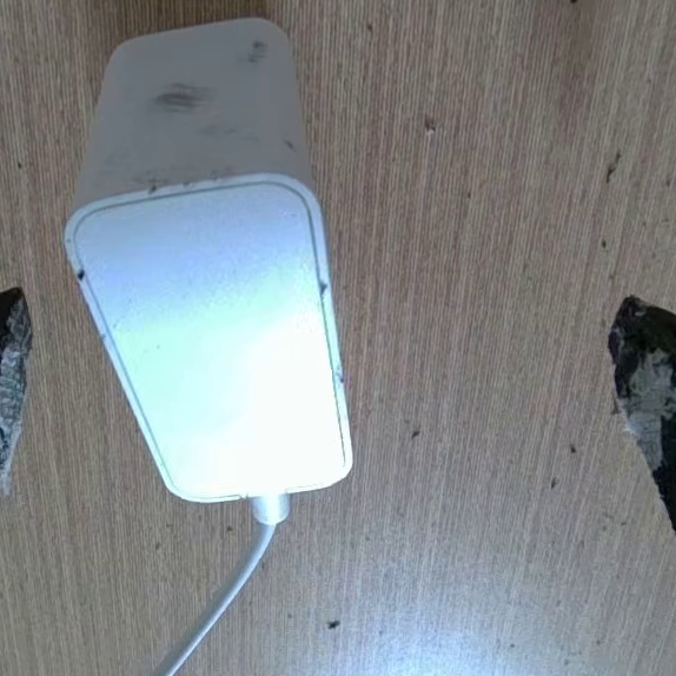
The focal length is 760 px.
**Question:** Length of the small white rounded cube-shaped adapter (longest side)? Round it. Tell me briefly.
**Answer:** The longest side of the small white rounded cube-shaped adapter is approximately 7 centimetres.

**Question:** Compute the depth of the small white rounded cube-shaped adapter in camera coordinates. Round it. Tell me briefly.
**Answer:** The small white rounded cube-shaped adapter lies at roughly 8 centimetres from the camera.

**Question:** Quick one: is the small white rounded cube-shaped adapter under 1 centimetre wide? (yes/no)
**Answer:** No.

